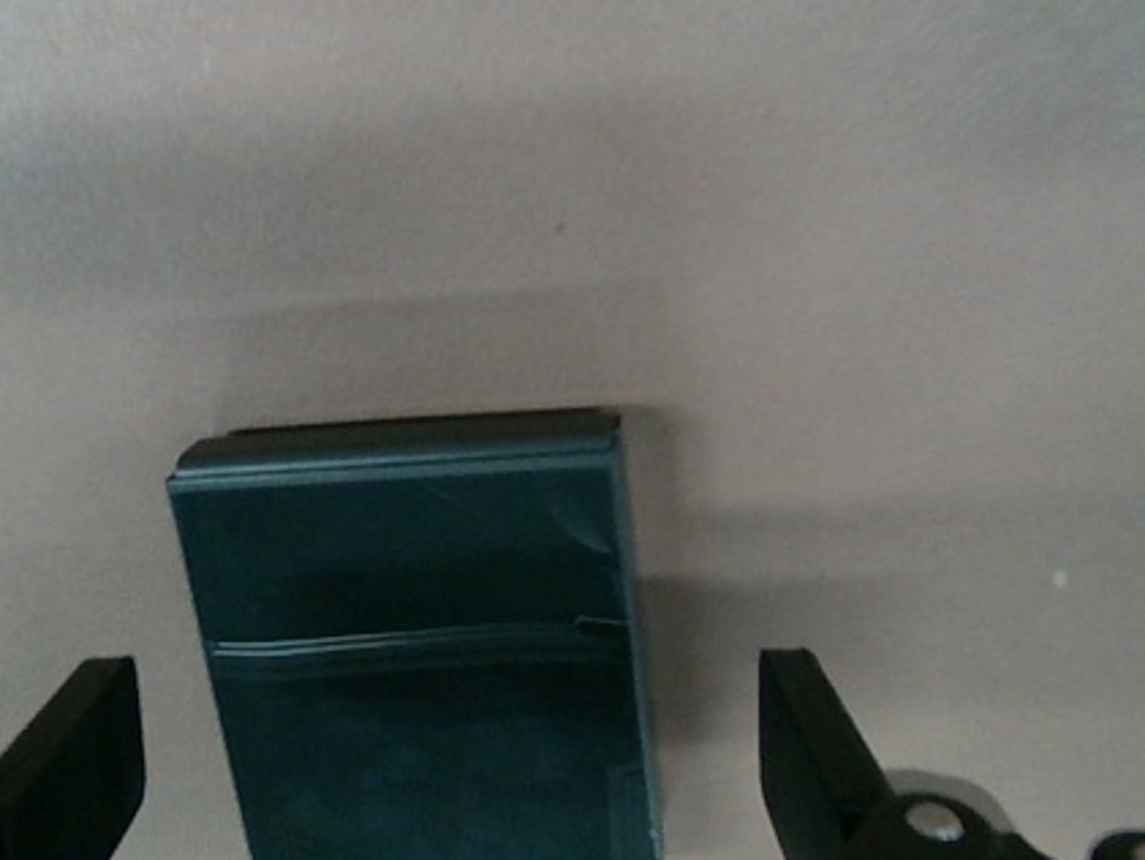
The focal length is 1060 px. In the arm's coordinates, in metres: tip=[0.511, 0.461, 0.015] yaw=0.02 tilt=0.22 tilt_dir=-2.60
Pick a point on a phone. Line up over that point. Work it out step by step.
Phone: pixel (417, 662)
Going straight down, the gripper lands at: (451, 673)
Error right in the picture ~ -0.004 m
Error up in the picture ~ 0.003 m
Picture right, in the arm's axes = (cos(yaw), sin(yaw)) = (cos(0.02), sin(0.02)) = (1.000, 0.020)
Picture up, in the arm's axes = (-sin(yaw), cos(yaw)) = (-0.020, 1.000)
Move = error right * picture right + error up * picture up = -0.004 * (1.000, 0.020) + 0.003 * (-0.020, 1.000) = (-0.004, 0.003) m
Target = tip + move = (0.511, 0.461) + (-0.004, 0.003) = (0.507, 0.464) m
Length of the move = sqrt((-0.004)**2 + 0.003**2) = 0.005 m
Lined up before the move (within 0.02 m)? 0.005 < 0.02, so yes
